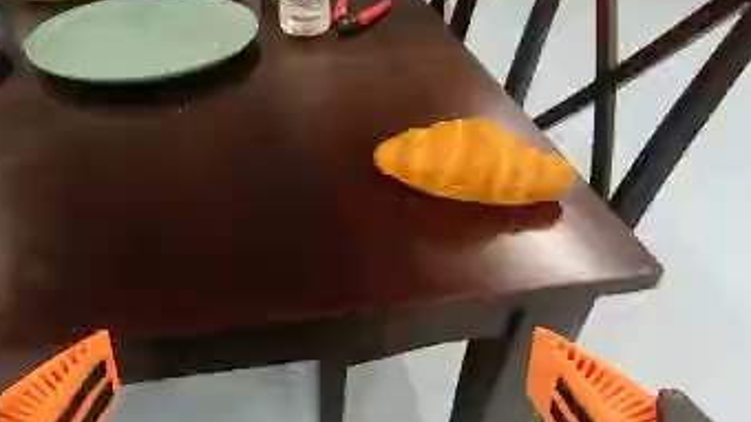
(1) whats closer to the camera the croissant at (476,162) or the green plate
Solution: croissant
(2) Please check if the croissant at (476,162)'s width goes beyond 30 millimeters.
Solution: Yes.
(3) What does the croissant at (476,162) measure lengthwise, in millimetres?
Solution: 137
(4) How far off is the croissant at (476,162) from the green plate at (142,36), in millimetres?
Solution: 444
